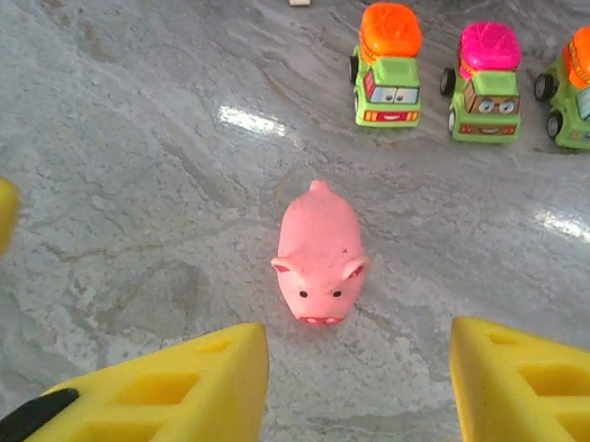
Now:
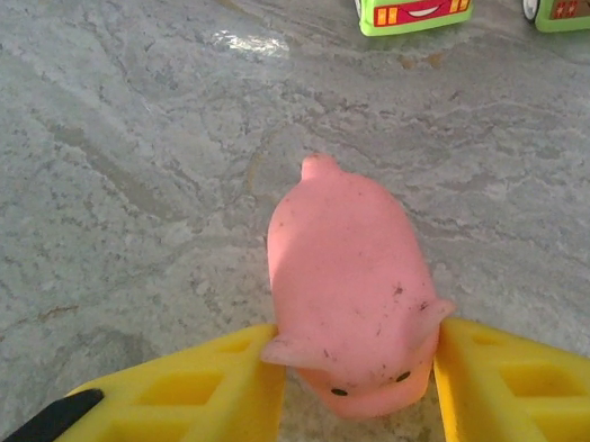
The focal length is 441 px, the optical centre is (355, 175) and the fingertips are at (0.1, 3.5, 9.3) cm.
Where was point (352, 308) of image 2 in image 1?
[319, 253]
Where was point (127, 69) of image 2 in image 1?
[214, 118]
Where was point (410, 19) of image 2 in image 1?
[383, 120]
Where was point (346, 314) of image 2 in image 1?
[316, 254]
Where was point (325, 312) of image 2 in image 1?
[306, 251]
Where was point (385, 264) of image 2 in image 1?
[341, 237]
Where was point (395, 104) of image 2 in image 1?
[368, 164]
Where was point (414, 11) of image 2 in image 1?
[386, 116]
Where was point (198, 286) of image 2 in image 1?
[237, 245]
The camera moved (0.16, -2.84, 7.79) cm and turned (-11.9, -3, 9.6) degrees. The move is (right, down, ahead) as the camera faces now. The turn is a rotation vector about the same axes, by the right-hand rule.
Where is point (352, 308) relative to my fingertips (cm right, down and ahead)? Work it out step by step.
In image 1: (319, 253)
Lens distortion: small
Without the rotation = (319, 253) rotated by (11.9, 3, -9.6) degrees = (348, 164)
Parallax in y = 164 − 308 = -144 px
Pixels from centre = 164 − 175 = -11 px
Depth = (focal length × move down − pixels from centre × move ahead) ÷ parallax = (441 × (-2.84) − (-11) × 7.79) ÷ (-144) = (-1252.44 − (-85.69)) ÷ (-144) = -1166.75 ÷ (-144) = 8.1 cm
Right of the camera = (x − centre x) × depth ÷ focal length = (352 − 355) × 8.1 ÷ 441 = -0.1 cm
Down from the camera = (y − centre y) × depth ÷ focal length = (308 − 175) × 8.1 ÷ 441 = 2.4 cm
From the fingertips = (right, down, depth) − fingertips = (-0.1, 2.4, 8.1) − (0.1, 3.5, 9.3) = (-0.2, -1.1, -1.2) cm
Between the fingers? maybe
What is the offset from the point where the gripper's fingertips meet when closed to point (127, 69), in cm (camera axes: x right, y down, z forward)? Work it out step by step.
In image 1: (214, 118)
Lens distortion: small
Without the rotation = (214, 118) rotated by (11.9, 3, -9.6) degrees = (218, 47)
Parallax in x = 218 − 127 = 91 px
Pixels from centre = 218 − 355 = -137 px
Depth = (focal length × move right − pixels from centre × move ahead) ÷ parallax = (441 × 0.16 − (-137) × 7.79) ÷ 91 = (70.56 − (-1067.23)) ÷ 91 = 1137.79 ÷ 91 = 12.5 cm
Right of the camera = (x − centre x) × depth ÷ focal length = (127 − 355) × 12.5 ÷ 441 = -6.5 cm
Down from the camera = (y − centre y) × depth ÷ focal length = (69 − 175) × 12.5 ÷ 441 = -3.0 cm
From the fingertips = (right, down, depth) − fingertips = (-6.5, -3.0, 12.5) − (0.1, 3.5, 9.3) = (-6.6, -6.5, 3.2) cm
Between the fingers? no
